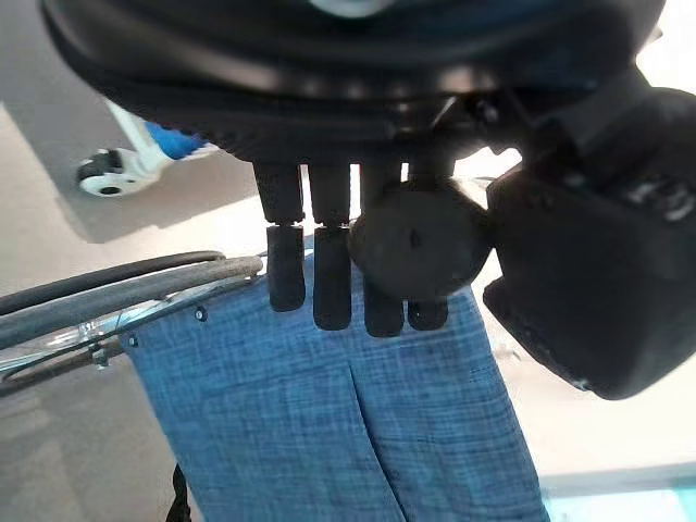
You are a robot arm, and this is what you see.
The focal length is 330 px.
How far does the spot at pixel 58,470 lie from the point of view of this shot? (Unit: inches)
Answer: 22.0
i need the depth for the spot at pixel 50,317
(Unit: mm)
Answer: 151
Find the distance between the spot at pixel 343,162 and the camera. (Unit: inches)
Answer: 3.3
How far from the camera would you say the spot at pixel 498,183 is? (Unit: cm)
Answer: 6.8
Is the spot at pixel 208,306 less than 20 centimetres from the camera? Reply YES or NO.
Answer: NO
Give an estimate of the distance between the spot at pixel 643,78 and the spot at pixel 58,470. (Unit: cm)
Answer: 84.9
